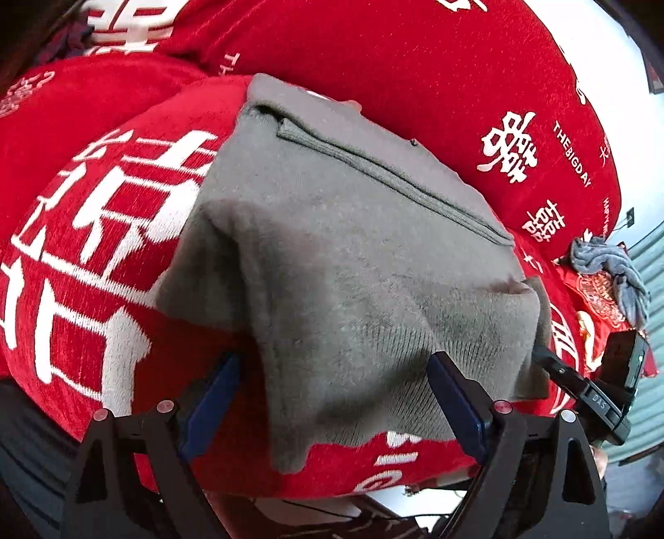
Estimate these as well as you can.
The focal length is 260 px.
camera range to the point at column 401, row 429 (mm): 127
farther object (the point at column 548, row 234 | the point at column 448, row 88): point at column 548, row 234
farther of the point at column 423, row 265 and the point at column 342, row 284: point at column 423, row 265
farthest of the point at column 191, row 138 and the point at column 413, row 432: point at column 191, row 138
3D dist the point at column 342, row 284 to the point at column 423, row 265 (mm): 104
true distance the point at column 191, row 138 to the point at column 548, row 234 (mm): 908
